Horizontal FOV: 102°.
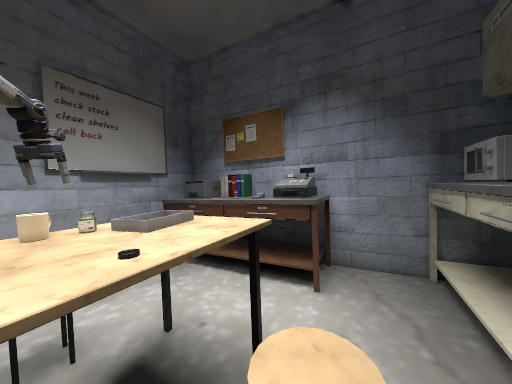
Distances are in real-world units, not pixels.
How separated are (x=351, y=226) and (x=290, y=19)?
2.428 meters

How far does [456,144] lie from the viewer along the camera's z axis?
1768 millimetres

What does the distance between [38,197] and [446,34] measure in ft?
12.088

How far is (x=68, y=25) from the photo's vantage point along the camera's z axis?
74.56 inches

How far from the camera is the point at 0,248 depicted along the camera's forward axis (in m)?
0.660

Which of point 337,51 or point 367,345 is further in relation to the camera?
point 337,51

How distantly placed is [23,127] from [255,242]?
0.900 meters

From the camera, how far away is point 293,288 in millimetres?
1816

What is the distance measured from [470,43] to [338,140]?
1.218 meters

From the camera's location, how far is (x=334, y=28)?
2.179 m

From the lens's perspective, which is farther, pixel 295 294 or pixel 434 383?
pixel 295 294

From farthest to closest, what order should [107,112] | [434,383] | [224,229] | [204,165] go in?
1. [204,165]
2. [107,112]
3. [434,383]
4. [224,229]

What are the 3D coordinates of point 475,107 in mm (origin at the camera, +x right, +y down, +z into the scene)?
(1805, -695, 1703)

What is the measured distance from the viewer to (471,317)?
135.4 cm

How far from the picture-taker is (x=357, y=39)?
2082mm

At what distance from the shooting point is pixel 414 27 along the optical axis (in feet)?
6.125

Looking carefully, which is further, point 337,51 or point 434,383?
point 337,51

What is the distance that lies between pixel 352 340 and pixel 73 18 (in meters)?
3.427

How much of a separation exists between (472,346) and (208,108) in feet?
11.056

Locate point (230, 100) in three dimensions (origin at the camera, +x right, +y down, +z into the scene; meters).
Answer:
(-0.350, -1.256, 2.842)

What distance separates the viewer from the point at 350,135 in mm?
2152

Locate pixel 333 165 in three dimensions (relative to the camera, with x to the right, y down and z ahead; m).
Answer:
(0.840, -0.287, 2.245)

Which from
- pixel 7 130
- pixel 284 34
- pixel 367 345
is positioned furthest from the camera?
pixel 284 34
